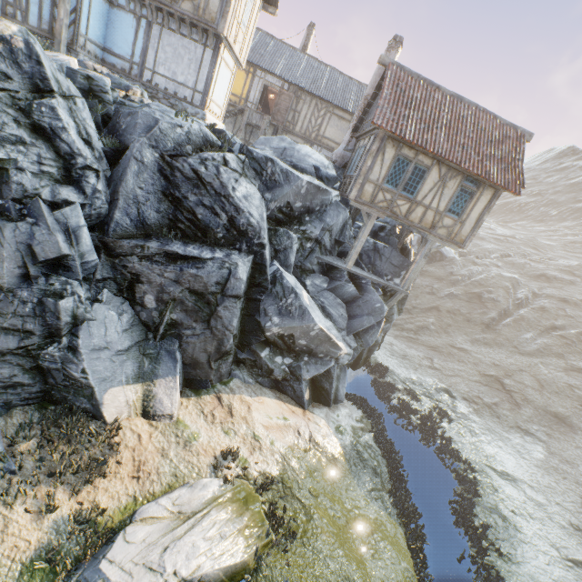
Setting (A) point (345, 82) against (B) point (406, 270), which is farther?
(A) point (345, 82)

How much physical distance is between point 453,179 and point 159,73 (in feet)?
46.5

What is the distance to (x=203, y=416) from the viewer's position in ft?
30.1

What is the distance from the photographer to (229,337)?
973 centimetres

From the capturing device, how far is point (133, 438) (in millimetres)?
7391

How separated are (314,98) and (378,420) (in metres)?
22.7

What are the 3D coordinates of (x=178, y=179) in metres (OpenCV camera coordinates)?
(-3.44, -3.41, 8.91)

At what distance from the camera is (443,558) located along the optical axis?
10.1 meters

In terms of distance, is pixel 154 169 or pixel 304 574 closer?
pixel 304 574

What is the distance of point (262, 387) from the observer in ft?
39.3

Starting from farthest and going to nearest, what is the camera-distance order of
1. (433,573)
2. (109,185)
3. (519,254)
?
(519,254)
(433,573)
(109,185)

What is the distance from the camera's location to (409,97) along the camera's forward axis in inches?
506

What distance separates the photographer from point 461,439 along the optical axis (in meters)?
16.7

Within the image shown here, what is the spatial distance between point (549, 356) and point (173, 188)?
32733 millimetres

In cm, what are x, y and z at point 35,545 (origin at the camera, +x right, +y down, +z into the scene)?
(-469, 468, 536)

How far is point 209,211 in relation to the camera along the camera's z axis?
9500 mm

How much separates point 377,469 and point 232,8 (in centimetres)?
2004

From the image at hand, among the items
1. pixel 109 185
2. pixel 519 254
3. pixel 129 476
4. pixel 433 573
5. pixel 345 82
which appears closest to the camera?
pixel 129 476

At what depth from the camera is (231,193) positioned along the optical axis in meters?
9.60

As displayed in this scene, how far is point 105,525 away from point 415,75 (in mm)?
18850

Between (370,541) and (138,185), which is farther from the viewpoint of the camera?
(370,541)

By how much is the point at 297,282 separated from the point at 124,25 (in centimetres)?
1360

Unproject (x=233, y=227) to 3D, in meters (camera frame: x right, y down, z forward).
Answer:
(-1.98, -2.16, 9.95)
